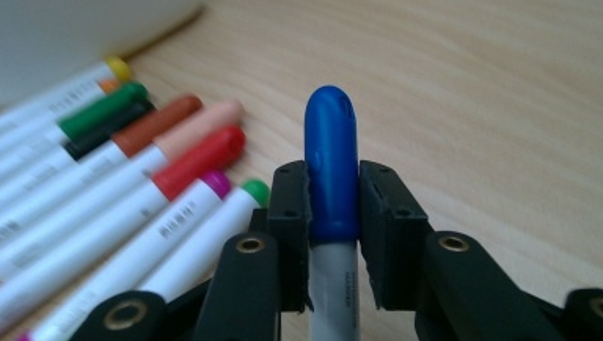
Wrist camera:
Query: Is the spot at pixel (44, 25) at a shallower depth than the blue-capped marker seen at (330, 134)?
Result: nope
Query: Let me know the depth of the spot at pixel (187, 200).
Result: 148 millimetres
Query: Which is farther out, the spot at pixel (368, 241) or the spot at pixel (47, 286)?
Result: the spot at pixel (47, 286)
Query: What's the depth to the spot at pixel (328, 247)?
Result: 90 millimetres
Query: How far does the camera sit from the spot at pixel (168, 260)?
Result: 136 millimetres
